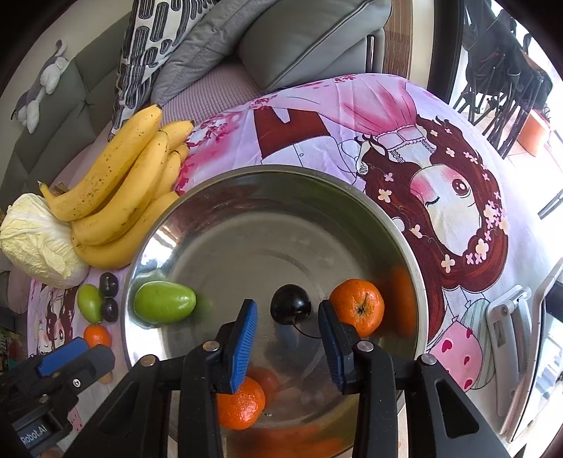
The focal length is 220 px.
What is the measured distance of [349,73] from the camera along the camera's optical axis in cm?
29.4

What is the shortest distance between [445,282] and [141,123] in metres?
0.30

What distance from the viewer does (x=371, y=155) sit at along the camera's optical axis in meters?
0.19

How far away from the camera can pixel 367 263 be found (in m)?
0.15

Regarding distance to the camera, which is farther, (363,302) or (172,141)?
(172,141)

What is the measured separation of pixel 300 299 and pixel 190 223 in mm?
122

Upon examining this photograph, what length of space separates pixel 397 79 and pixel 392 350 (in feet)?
1.30

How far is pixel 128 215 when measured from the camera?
175 millimetres

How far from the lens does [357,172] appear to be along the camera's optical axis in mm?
182

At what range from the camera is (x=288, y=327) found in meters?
0.15

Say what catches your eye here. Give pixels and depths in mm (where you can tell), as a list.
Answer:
- cabbage (39, 243)
- dark cherry (291, 303): 133 mm
- green fruit (164, 303): 146 mm
- steel bowl (246, 183): 172 mm

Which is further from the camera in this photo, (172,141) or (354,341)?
(172,141)

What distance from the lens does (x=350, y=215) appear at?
14.9 cm

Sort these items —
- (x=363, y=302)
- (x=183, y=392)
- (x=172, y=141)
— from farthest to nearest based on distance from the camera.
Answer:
(x=172, y=141)
(x=363, y=302)
(x=183, y=392)

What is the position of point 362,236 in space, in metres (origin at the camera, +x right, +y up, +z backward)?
(0.055, 0.009, -0.148)

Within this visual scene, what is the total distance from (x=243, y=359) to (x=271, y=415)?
89mm

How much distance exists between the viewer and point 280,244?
176 millimetres

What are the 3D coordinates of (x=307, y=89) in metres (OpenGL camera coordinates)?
(0.034, 0.241, -0.263)
